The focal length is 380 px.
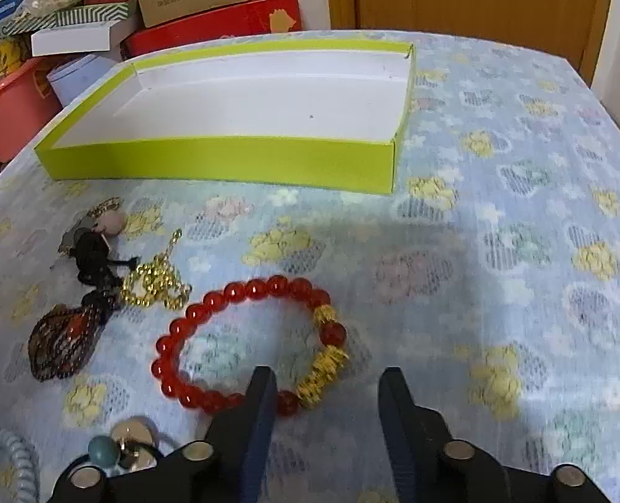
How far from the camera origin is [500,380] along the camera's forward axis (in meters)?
0.121

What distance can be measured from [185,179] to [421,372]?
0.175 m

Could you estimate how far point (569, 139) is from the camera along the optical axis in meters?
0.215

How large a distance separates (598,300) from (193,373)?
18.0cm

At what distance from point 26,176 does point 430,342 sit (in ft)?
1.200

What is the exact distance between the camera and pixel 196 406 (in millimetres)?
130

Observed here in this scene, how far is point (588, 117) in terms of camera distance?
23.5cm

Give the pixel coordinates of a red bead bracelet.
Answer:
(253,342)

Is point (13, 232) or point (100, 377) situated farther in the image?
point (13, 232)

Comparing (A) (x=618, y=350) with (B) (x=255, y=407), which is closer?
(B) (x=255, y=407)

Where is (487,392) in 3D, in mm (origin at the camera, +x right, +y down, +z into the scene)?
(64, 50, 120)

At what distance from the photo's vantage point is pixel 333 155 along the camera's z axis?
18.0 cm

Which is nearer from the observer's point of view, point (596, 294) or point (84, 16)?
point (596, 294)

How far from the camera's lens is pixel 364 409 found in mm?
123

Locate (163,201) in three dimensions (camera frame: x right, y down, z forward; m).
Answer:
(-0.087, -0.030, 0.213)

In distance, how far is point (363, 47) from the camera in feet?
0.881

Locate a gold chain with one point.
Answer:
(155, 284)

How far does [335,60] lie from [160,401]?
27.3cm

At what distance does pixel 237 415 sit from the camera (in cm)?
8.8
